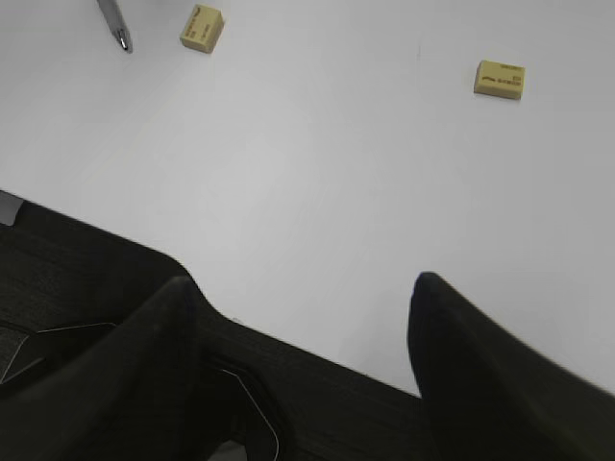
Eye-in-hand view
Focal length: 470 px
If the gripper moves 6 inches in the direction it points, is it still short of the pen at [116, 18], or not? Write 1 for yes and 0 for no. 1
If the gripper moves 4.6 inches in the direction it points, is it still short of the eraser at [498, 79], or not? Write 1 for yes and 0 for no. 1
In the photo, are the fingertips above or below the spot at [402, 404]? above
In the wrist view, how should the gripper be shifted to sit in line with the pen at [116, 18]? 5.5 inches to the left, 2.3 inches up
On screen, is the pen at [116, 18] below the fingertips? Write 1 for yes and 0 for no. 0
